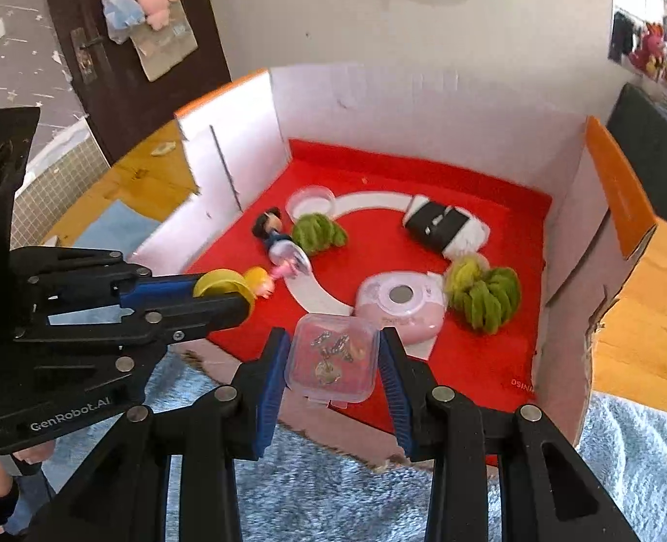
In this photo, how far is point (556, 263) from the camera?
0.170 meters

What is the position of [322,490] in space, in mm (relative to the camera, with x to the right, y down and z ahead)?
(-5, 113, 125)

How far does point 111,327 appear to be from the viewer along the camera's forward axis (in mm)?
108

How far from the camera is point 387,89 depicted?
0.203 meters

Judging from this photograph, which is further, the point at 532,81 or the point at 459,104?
the point at 532,81

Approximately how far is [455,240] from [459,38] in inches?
41.83

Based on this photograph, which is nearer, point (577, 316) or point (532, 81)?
point (577, 316)

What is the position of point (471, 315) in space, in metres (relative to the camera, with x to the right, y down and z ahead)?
(0.077, 0.025, 0.154)

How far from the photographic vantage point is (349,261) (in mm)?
211

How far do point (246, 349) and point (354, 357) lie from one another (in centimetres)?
9.0

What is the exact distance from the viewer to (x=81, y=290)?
0.410 feet

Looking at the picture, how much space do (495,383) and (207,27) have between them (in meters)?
1.643

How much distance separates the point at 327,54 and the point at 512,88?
3.850ft

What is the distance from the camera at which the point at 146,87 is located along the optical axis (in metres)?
0.902

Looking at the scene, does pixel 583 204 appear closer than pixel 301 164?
Yes

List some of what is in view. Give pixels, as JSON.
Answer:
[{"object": "clear case", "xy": [333, 358]}]

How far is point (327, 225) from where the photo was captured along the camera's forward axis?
210 mm

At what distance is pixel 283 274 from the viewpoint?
0.198m
